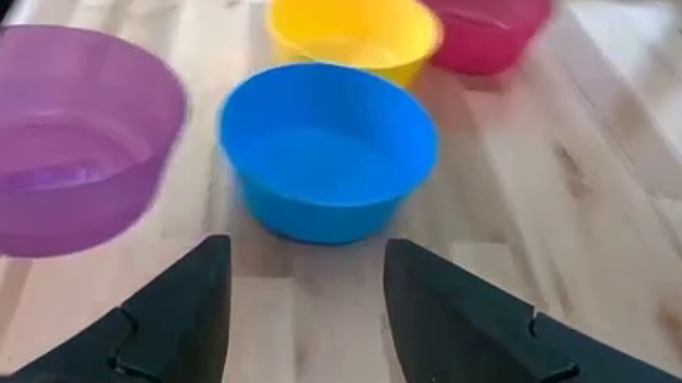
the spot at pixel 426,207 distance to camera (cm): 35
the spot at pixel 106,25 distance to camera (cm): 45
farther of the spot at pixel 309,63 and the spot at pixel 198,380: spot at pixel 309,63
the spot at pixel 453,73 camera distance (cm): 46
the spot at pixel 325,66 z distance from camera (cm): 36
